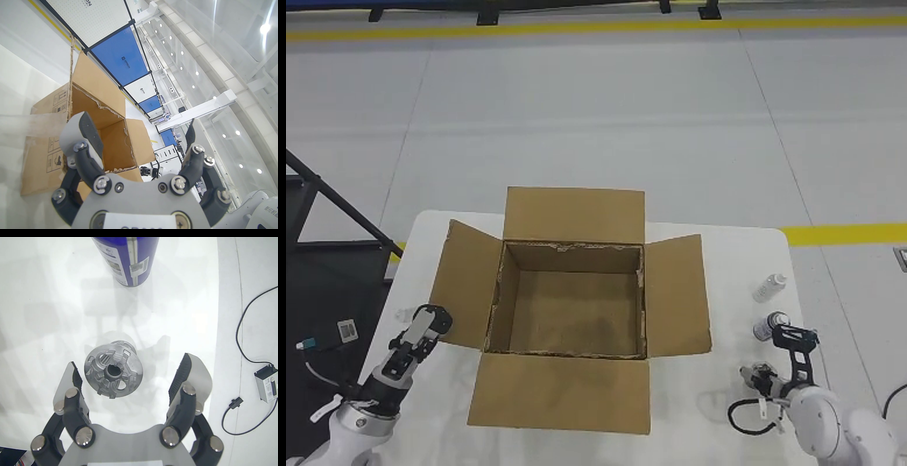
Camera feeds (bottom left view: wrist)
(1) Say whether the point at (215, 264) is located less than 20cm from the camera that shot this.
Solution: yes
(2) How far away from the viewer does the grey metal hub located at (113, 375) sit?
Solution: ~11.7cm
(3) How far away from the viewer does the can located at (123, 253) sit?
Solution: ~6.1cm
(4) Does the point at (11, 443) sit beyond the 51cm mark from the camera?
Solution: no
